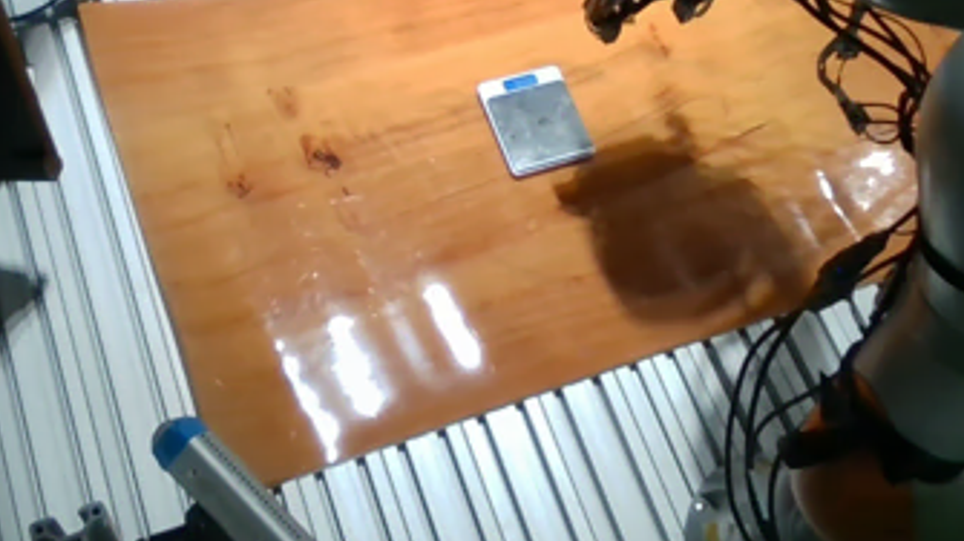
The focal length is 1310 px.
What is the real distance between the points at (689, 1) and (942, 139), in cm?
60.9
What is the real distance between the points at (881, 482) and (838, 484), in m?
0.034
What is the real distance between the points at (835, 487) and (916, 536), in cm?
6.6
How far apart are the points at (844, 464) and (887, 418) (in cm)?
5.2
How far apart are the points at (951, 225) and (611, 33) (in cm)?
57.1
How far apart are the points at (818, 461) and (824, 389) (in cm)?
5.4
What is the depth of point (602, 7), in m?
1.254
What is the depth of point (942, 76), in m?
0.747
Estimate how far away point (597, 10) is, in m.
1.275
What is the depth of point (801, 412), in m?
1.001
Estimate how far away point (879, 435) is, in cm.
92.6
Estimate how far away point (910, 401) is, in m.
0.905
